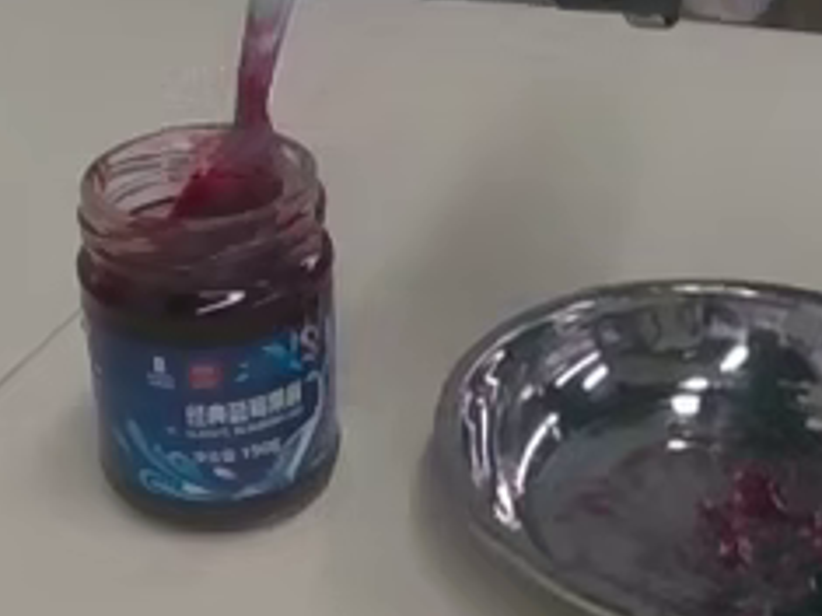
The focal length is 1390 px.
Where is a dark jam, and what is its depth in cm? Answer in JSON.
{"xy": [208, 292], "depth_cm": 28.6}
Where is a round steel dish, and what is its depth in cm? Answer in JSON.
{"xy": [648, 435], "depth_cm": 33.9}
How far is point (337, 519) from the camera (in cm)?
32.2
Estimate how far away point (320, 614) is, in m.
0.296
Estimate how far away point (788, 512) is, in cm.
31.5
